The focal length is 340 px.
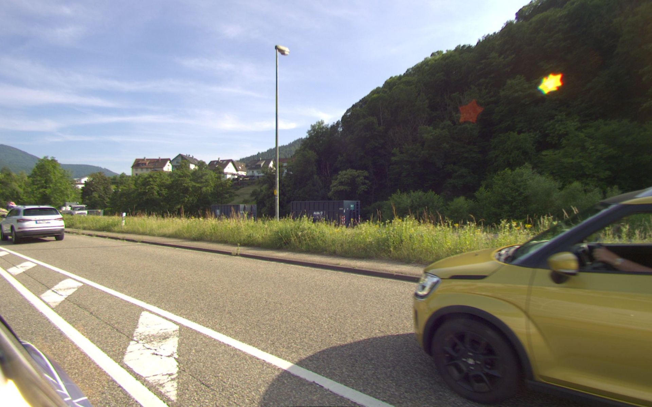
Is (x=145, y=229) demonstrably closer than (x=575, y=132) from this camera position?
Yes

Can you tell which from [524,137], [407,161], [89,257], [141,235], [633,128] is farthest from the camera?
[407,161]

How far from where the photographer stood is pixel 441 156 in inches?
3036

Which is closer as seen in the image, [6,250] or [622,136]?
[6,250]

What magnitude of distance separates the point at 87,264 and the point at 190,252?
274 centimetres

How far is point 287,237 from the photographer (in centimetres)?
1068

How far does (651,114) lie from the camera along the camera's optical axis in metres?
63.5

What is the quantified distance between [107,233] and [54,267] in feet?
41.7

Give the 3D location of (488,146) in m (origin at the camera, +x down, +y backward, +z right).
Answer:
(-12.49, -78.16, 38.58)

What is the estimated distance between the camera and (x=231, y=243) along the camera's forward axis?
40.7 feet

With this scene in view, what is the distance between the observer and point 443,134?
7631cm

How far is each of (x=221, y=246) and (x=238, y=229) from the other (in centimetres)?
114

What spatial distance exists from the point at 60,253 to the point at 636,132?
7559cm

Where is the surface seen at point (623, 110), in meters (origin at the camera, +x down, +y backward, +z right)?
(-17.96, -67.77, 60.56)

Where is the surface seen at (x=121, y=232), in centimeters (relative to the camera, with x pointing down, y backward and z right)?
(165, -1904, -1123)

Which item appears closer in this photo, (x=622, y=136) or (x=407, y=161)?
(x=622, y=136)

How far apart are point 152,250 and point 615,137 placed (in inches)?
2976

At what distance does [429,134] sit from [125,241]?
241 ft

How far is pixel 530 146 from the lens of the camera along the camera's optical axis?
65.9 metres

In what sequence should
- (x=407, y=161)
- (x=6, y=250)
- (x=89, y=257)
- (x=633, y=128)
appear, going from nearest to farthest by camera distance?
(x=89, y=257)
(x=6, y=250)
(x=633, y=128)
(x=407, y=161)

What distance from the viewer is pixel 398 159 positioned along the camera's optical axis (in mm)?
79234

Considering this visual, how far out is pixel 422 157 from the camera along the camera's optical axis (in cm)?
7692

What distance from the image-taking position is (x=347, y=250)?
9.05 metres
